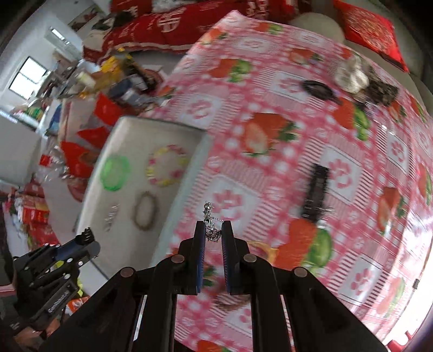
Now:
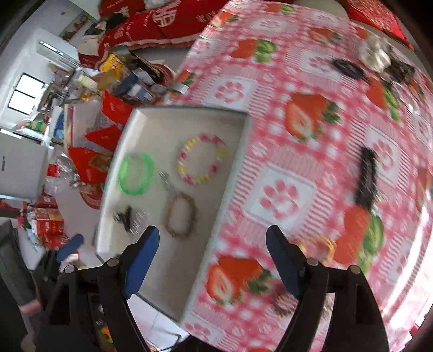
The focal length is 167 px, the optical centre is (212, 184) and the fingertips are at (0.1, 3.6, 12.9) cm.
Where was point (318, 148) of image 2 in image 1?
[268, 163]
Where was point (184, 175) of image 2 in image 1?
[152, 178]
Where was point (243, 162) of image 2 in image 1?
[198, 171]
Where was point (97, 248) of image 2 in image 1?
[76, 233]
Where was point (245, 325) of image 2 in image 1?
[194, 317]
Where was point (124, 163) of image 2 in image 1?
[106, 162]
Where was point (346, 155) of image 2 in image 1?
[296, 171]
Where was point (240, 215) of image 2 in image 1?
[191, 216]
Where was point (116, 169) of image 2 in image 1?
[99, 167]
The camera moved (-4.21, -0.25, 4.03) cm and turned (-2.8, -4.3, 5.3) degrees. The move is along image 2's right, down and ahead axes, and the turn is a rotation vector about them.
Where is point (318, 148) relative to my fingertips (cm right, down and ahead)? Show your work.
In image 1: (268, 163)
Lens distortion: too large to triangulate
Depth ≈ 17.5 cm
Right of the camera ≈ 13.3 cm
Down from the camera ≈ -4.6 cm
From the fingertips = (right, down, depth) - fingertips = (13.3, -4.6, 17.5) - (0.1, 3.6, 12.9) = (13.2, -8.2, 4.6) cm
Would closing now pinch that exact spot? no
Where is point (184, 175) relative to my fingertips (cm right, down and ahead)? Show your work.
In image 1: (152, 178)
Lens distortion: too large to triangulate
Depth ≈ 22.4 cm
Right of the camera = (x - centre x) × depth / focal length = (184 - 212) × 22.4 / 167 = -3.8 cm
Down from the camera = (y - centre y) × depth / focal length = (175 - 184) × 22.4 / 167 = -1.2 cm
From the fingertips = (right, down, depth) - fingertips = (-3.8, -1.2, 22.4) - (0.1, 3.6, 12.9) = (-3.9, -4.8, 9.5) cm
Would closing now pinch that exact spot? no
